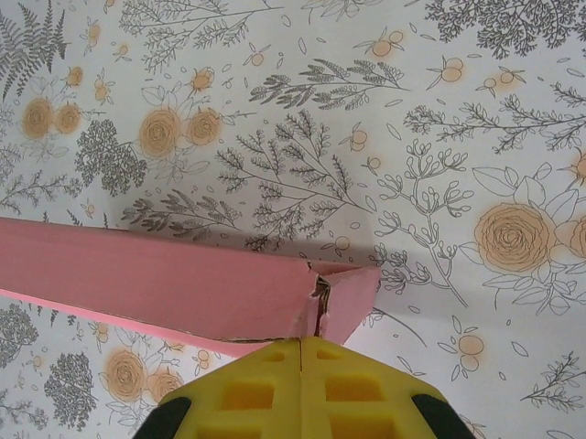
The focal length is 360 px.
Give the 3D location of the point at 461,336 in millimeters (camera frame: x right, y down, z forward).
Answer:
(95, 67, 204)

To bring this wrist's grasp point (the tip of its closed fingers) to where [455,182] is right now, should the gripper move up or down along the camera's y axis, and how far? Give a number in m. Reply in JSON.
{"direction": "up", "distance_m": 0.057}

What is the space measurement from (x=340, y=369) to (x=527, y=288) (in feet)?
0.559

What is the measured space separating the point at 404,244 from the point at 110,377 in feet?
0.825

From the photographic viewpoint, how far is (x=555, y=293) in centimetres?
19.0

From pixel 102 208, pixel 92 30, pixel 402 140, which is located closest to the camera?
pixel 402 140

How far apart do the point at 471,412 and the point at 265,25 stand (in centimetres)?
28.7

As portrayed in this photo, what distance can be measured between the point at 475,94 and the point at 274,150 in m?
0.132

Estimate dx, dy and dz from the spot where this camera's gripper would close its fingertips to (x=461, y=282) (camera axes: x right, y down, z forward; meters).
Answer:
(0.095, 0.001, 0.113)

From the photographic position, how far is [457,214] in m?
0.210

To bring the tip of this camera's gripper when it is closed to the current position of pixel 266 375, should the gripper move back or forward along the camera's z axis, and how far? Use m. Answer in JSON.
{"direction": "back", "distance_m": 0.022}

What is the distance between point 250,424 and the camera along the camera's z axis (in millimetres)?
59

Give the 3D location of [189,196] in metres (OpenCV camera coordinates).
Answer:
(-0.081, -0.018, 0.273)

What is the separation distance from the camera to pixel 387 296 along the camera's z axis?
219 millimetres

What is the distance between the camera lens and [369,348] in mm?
220

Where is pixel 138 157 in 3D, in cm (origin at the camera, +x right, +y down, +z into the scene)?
(-12.9, -5.0, 29.2)

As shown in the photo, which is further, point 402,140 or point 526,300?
point 402,140

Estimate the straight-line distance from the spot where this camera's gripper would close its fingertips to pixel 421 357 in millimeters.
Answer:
145

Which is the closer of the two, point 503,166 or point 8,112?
point 503,166

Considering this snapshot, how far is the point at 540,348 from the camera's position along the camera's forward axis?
190mm

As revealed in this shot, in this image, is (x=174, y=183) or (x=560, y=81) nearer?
(x=560, y=81)

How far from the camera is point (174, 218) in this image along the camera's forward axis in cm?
27.6

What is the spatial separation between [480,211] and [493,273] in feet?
0.118

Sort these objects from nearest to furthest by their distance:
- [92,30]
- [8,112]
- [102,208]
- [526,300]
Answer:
1. [526,300]
2. [102,208]
3. [92,30]
4. [8,112]

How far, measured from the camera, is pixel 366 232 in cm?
22.6

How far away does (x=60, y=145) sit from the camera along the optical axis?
0.324 metres

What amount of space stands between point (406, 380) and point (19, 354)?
0.382 metres
